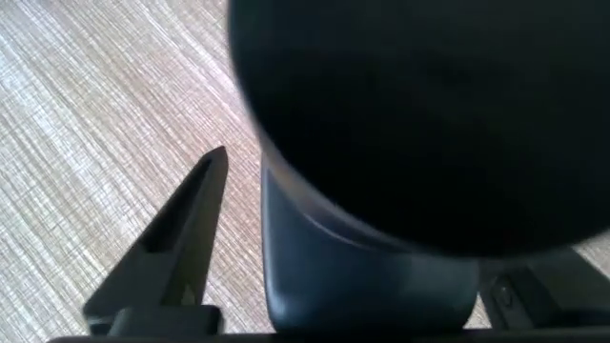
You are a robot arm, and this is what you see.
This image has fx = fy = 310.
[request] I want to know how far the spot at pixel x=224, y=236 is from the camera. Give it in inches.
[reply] Roughly 6.0 in.
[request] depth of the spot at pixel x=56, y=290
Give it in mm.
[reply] Roughly 142 mm.
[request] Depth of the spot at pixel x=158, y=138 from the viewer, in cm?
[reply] Roughly 15.9 cm.
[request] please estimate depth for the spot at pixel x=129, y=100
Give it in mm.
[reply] Roughly 162 mm.
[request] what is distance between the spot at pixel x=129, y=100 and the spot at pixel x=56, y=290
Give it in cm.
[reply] Roughly 9.7 cm.
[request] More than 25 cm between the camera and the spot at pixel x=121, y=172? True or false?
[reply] False.
